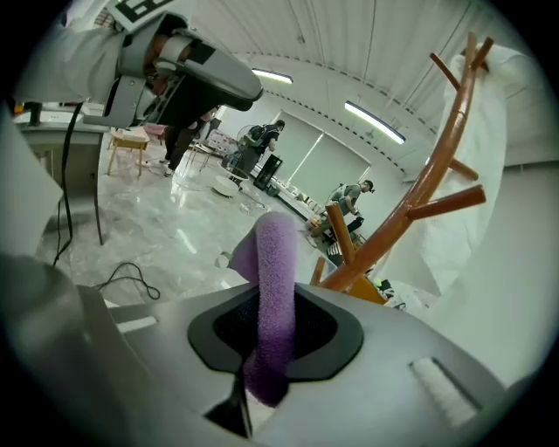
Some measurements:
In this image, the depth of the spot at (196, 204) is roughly 1.5m.
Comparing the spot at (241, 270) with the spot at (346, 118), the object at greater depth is the spot at (346, 118).
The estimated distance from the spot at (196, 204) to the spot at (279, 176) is 2.9m.
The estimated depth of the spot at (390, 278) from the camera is 1.5m.
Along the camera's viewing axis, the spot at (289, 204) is 3.9m out.
